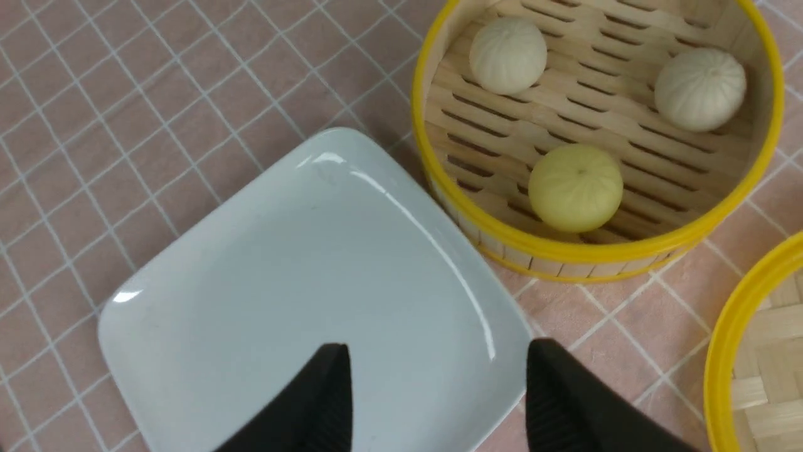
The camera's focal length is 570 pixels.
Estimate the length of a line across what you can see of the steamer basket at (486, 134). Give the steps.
Actual size: about 20.9 cm
Edge pixels: (417, 140), (776, 140)
Size in pixels = 776 - 417 = 359 px
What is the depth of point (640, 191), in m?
0.377
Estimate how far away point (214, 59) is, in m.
0.498
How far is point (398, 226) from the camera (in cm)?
40.8
